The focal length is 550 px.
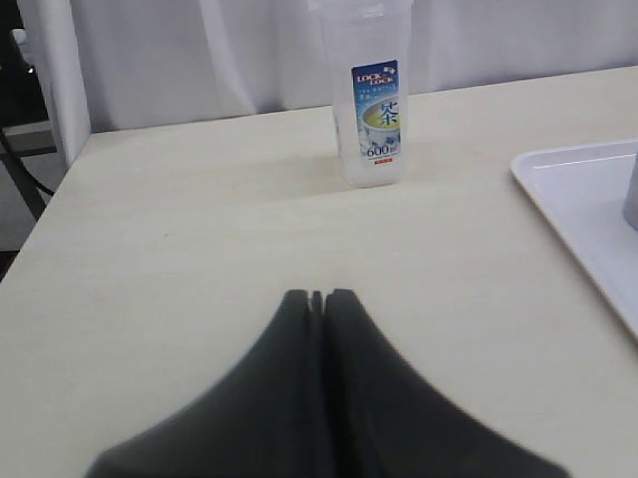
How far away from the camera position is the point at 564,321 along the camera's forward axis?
35.3 centimetres

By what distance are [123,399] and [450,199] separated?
300 mm

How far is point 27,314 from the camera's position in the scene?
1.369ft

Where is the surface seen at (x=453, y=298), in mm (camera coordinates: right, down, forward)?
(92, 41, 380)

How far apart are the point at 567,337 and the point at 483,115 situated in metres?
0.328

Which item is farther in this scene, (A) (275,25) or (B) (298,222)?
(A) (275,25)

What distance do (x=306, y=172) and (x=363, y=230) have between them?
0.384 ft

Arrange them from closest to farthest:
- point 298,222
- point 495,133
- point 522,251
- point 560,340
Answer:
point 560,340 → point 522,251 → point 298,222 → point 495,133

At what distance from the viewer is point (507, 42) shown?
64.9 cm

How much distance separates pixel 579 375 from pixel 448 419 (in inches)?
11.44

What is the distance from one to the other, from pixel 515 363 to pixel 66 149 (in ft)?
1.715

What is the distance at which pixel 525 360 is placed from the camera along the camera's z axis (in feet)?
1.092

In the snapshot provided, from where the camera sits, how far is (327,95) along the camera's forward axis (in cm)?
66.2

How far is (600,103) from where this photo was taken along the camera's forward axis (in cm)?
59.9

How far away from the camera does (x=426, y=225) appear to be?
451 mm

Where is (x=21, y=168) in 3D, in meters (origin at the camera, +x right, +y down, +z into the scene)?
(-0.393, -0.095, 0.738)

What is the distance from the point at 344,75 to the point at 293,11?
0.199 metres

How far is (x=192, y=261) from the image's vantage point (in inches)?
17.54

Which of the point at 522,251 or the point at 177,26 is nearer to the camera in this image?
the point at 522,251

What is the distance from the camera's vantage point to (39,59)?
0.587 meters

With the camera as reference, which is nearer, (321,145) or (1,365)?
(1,365)

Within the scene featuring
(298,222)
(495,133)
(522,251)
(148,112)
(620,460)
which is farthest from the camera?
(148,112)

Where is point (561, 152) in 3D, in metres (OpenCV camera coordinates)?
(0.224, -0.080, 0.504)
